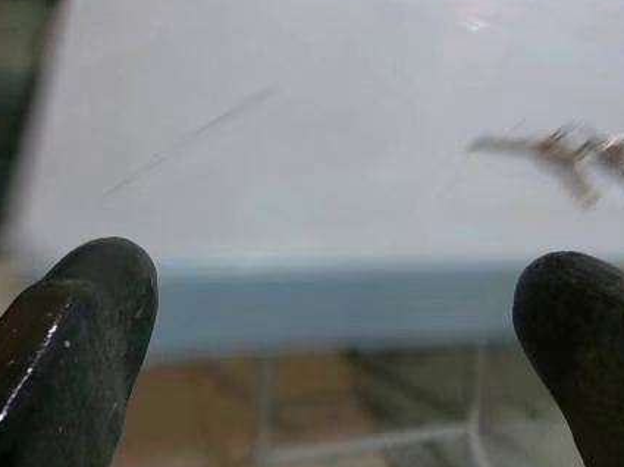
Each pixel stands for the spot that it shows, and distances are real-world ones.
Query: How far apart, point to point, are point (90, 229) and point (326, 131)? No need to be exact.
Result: 6 inches
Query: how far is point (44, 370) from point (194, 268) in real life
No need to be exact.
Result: 6 inches
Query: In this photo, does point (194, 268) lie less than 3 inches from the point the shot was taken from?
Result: No
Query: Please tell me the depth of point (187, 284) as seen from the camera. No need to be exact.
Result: 8 inches
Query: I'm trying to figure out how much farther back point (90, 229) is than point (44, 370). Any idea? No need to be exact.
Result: 6 inches
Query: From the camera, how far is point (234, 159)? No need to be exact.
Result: 11 inches
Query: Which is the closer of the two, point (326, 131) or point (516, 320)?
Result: Point (516, 320)
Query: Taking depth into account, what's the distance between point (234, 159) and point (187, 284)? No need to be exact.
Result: 3 inches
